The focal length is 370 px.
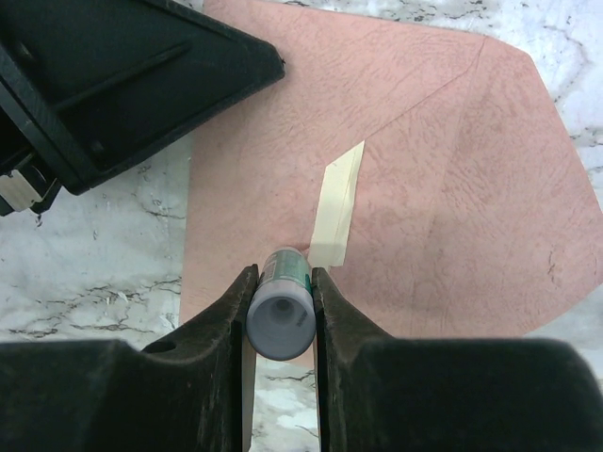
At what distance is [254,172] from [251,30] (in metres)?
0.057

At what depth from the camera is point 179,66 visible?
123 mm

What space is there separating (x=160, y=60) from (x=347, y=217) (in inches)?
3.75

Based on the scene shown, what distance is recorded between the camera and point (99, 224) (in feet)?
0.599

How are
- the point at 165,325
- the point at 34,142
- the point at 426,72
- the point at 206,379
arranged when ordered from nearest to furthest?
the point at 206,379
the point at 34,142
the point at 426,72
the point at 165,325

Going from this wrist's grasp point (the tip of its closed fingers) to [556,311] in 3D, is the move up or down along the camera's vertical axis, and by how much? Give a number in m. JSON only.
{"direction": "down", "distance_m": 0.019}

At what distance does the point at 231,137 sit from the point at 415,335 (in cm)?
12.8

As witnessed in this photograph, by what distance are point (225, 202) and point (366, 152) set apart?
0.067 metres

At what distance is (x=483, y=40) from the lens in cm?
14.0

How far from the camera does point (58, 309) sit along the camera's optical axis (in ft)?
0.663

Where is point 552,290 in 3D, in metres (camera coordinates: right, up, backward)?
(0.114, -0.028, -0.168)

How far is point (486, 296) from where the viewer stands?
0.564 feet

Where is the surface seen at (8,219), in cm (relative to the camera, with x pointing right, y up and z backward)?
(-15.2, 0.5, -18.7)

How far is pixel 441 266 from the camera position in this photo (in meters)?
0.169

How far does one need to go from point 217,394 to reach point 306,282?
0.190 ft

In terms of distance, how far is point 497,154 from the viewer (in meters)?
0.152

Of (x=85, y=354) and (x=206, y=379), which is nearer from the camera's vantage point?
(x=85, y=354)

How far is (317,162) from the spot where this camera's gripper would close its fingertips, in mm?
51

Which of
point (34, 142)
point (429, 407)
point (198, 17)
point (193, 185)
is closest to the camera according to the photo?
point (429, 407)

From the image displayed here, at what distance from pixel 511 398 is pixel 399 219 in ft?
0.451

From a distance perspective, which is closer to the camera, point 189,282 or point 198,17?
point 198,17

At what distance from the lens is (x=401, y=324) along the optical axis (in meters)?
0.180

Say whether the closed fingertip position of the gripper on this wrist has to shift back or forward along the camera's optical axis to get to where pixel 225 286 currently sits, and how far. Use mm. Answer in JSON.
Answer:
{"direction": "forward", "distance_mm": 35}

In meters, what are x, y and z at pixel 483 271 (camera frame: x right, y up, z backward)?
(0.082, -0.020, -0.168)

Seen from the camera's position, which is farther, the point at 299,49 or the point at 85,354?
the point at 299,49

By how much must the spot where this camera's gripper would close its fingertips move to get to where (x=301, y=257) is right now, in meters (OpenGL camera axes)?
(0.005, 0.007, -0.013)

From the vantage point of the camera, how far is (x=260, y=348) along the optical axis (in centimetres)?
10.4
